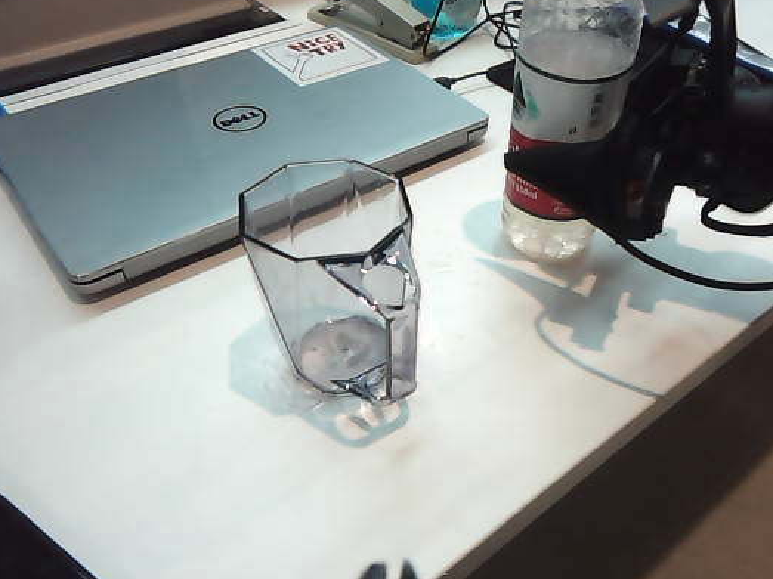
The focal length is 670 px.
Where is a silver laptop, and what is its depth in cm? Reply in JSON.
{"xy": [129, 173], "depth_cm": 46.2}
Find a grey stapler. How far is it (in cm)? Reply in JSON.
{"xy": [365, 9], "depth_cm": 66.0}
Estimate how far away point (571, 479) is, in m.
0.34
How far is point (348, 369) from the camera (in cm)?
32.9
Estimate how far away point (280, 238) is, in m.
0.34
